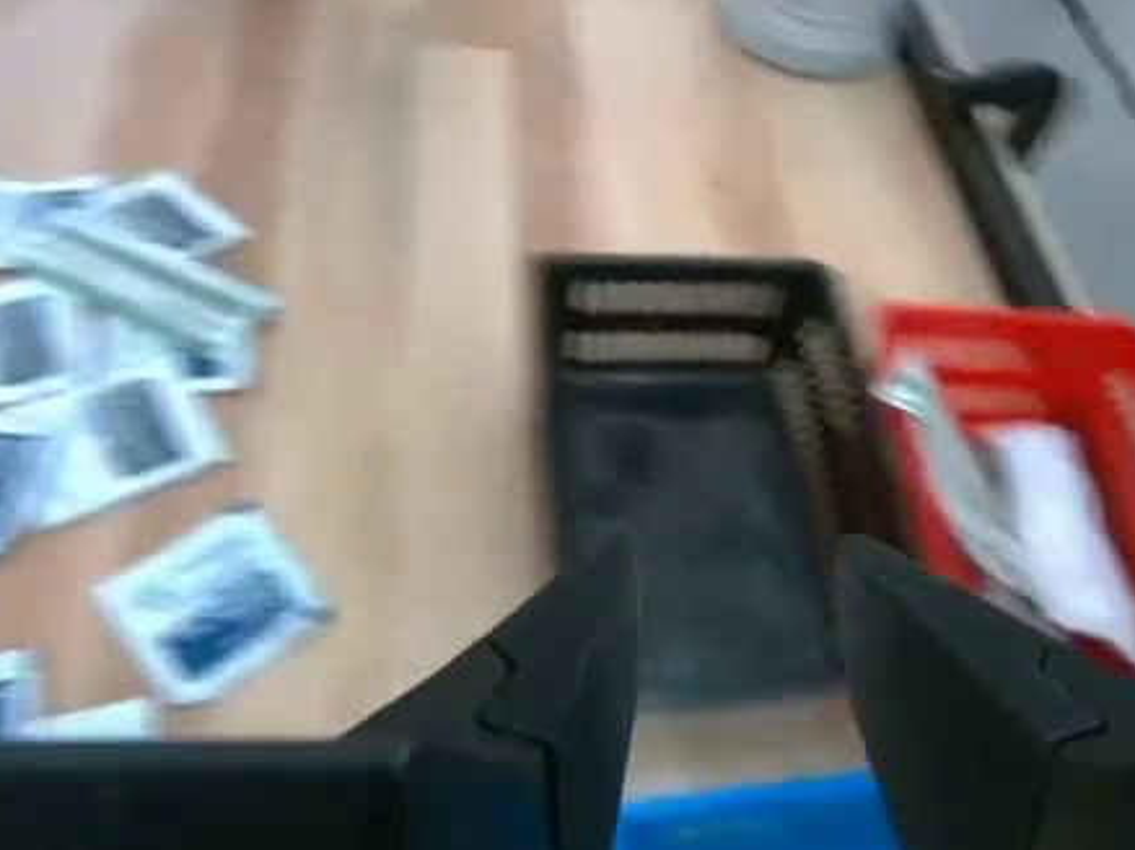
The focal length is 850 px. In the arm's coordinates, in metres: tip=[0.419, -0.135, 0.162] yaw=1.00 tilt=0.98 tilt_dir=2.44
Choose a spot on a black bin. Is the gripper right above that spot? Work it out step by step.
Black bin: pixel (719, 459)
Going straight down, the gripper lands at: (584, 809)
Offset right in the image ≈ 0.044 m
Offset up in the image ≈ 0.124 m
Image right, in the arm's axes = (cos(yaw), sin(yaw)) = (cos(1.00), sin(1.00)) = (0.540, 0.841)
Image up, in the arm's axes = (-sin(yaw), cos(yaw)) = (-0.841, 0.540)
Move = offset right · image right + offset up · image up = 0.044 · (0.540, 0.841) + 0.124 · (-0.841, 0.540) = (-0.081, 0.104) m
New position = tip + move = (0.419, -0.135) + (-0.081, 0.104) = (0.338, -0.031) m
Length of the move = √((-0.081)² + 0.104²) = 0.132 m
Lined up (within 0.02 m)? 0.132 ≥ 0.02, so no
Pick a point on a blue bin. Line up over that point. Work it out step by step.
Blue bin: pixel (794, 833)
Going straight down, the gripper lands at: (584, 809)
Offset right in the image ≈ 0.054 m
Offset up in the image ≈ -0.009 m
Image right, in the arm's axes = (cos(yaw), sin(yaw)) = (cos(1.00), sin(1.00)) = (0.540, 0.841)
Image up, in the arm's axes = (-sin(yaw), cos(yaw)) = (-0.841, 0.540)
Move = offset right · image right + offset up · image up = 0.054 · (0.540, 0.841) + (-0.009) · (-0.841, 0.540) = (0.037, 0.041) m
New position = tip + move = (0.419, -0.135) + (0.037, 0.041) = (0.456, -0.094) m
Length of the move = √(0.037² + 0.041²) = 0.055 m
Lined up already (within 0.02 m)? 0.055 ≥ 0.02, so no
